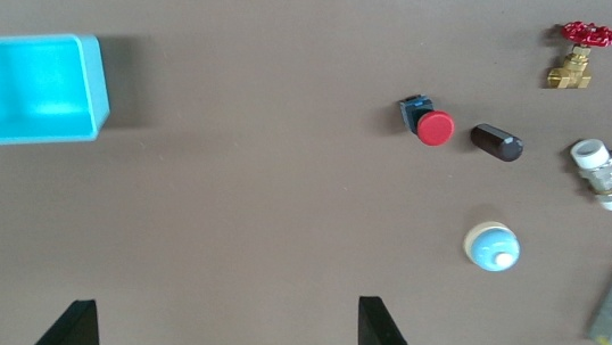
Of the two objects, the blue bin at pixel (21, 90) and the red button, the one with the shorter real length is the red button.
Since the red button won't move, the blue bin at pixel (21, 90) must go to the right in the image to meet it.
